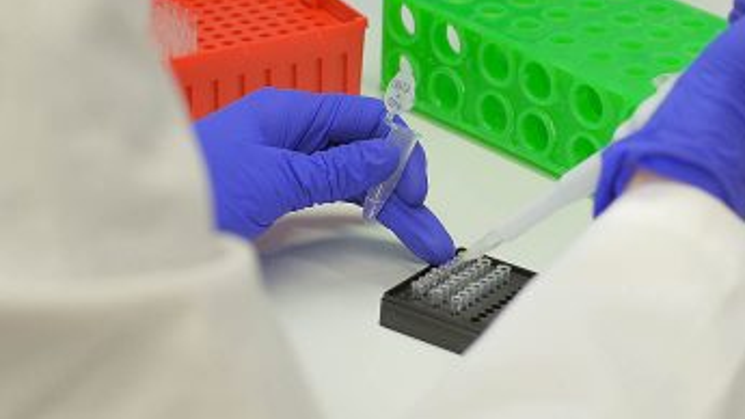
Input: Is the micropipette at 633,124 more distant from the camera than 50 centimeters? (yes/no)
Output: Yes.
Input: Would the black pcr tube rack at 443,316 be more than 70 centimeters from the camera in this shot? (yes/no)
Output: Yes.
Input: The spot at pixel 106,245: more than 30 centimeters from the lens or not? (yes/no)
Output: Yes.
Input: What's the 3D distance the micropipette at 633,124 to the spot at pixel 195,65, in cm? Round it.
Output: Estimated: 35 centimeters.
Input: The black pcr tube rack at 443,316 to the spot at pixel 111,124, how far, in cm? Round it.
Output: Close to 39 centimeters.
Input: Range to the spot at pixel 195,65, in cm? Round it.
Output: Roughly 126 centimeters from the viewpoint.
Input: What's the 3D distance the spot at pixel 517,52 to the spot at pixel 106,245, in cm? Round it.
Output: Just about 53 centimeters.
